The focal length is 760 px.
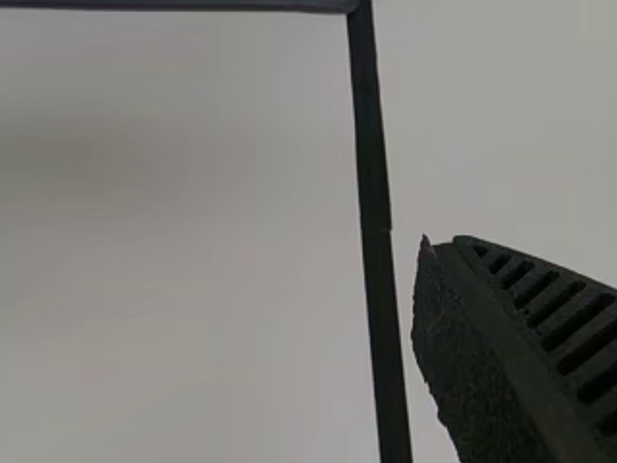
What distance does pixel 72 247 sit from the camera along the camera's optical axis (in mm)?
447

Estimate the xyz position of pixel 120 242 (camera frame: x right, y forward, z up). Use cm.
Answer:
(-11.5, 45.3, -0.6)

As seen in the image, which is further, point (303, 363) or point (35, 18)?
point (35, 18)

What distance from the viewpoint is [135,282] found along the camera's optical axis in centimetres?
44.5

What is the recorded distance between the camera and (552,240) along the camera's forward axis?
490 millimetres

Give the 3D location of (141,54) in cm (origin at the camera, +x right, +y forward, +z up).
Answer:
(-11.4, 50.5, 12.1)

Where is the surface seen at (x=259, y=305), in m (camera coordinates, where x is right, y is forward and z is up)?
(-0.030, 0.449, -0.044)

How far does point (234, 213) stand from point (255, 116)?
0.071 meters

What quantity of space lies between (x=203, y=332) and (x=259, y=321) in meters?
0.033

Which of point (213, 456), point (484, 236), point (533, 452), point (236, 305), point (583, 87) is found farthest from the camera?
point (583, 87)

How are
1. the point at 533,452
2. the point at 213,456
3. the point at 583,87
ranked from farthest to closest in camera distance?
1. the point at 583,87
2. the point at 213,456
3. the point at 533,452

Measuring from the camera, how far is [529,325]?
0.317 feet

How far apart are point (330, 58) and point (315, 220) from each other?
12.2cm

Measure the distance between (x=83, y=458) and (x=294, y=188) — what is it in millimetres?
204

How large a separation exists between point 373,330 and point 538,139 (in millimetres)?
175

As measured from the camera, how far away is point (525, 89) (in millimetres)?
530

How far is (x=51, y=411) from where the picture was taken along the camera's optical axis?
0.410m

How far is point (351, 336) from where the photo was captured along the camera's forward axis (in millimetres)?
449

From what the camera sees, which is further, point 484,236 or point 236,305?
point 484,236

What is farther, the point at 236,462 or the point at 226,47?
the point at 226,47

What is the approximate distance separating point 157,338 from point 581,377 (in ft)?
1.214

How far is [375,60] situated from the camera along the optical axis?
1.724 ft

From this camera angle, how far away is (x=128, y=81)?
0.495 meters
